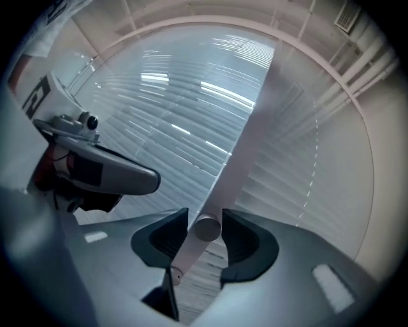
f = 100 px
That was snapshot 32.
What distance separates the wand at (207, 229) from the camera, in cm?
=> 9.1 cm
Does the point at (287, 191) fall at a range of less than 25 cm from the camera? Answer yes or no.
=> yes
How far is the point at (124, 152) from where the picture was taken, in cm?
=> 17.6 cm
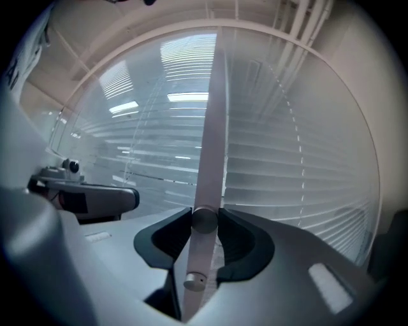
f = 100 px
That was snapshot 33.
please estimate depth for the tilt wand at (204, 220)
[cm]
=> 9.7 cm
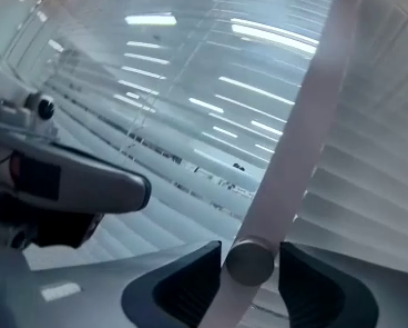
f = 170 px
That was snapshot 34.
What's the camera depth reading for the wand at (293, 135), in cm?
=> 10.8 cm
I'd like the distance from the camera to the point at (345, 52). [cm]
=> 9.0 cm
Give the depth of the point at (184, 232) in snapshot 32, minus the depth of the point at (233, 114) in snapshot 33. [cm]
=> -9.3 cm
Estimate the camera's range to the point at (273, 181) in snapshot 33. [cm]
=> 14.5 cm
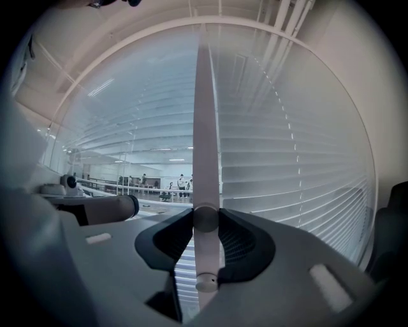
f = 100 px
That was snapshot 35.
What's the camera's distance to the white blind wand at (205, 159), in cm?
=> 11.2 cm
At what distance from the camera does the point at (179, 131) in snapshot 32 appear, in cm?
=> 17.8 cm
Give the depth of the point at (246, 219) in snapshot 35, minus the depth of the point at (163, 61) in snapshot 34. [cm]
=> -14.4 cm
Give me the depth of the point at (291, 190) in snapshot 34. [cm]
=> 10.1 cm
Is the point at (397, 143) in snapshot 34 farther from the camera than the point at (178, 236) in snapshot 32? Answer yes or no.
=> yes
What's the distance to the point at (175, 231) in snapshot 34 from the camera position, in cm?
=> 17.4 cm
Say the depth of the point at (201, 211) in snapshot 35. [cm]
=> 10.1 cm
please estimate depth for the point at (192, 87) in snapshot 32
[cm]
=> 20.1 cm
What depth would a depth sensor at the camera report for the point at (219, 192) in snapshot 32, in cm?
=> 11.0 cm
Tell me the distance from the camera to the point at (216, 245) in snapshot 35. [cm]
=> 9.5 cm
